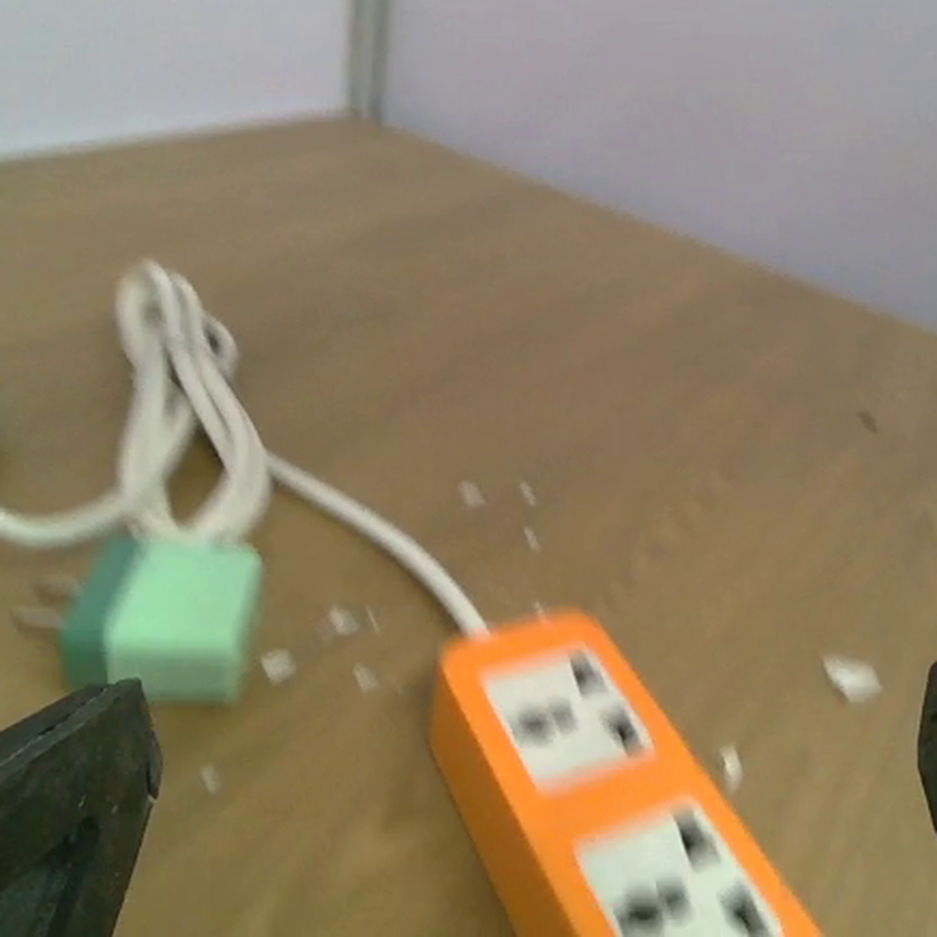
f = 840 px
Query: An arrow in the image starts at the teal adapter and ends at the orange power strip. Ignoring vertical movement, which way does it point, left or right?
[a] left [b] right
Result: b
Query: Which side of the frame, right or left, would you cut away to lose the orange power strip while keeping the teal adapter?
[a] left [b] right
Result: b
Query: If the image were displayed upside down on a monitor, which of the orange power strip or the teal adapter would a viewer see further up the screen?
[a] the orange power strip [b] the teal adapter
Result: a
